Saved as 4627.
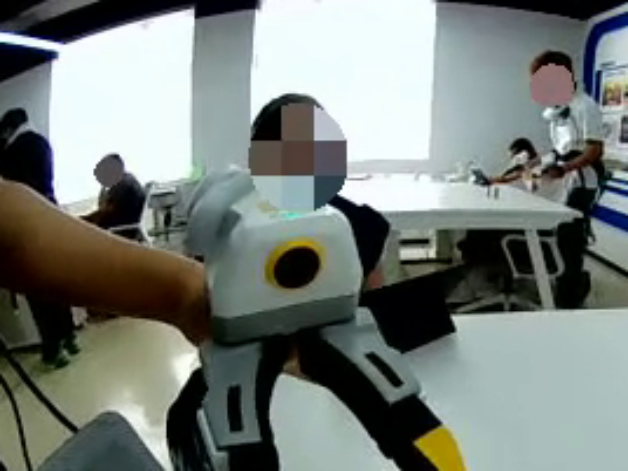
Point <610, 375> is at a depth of two feet.
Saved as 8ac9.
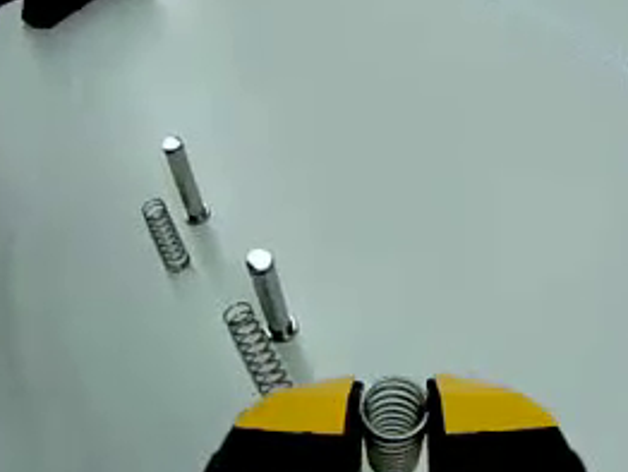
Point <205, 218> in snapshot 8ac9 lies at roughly one foot from the camera.
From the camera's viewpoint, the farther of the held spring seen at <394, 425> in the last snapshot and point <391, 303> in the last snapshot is point <391, 303> in the last snapshot.
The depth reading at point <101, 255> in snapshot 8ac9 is one foot.
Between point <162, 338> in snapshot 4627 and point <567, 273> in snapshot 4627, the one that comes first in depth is point <567, 273> in snapshot 4627.
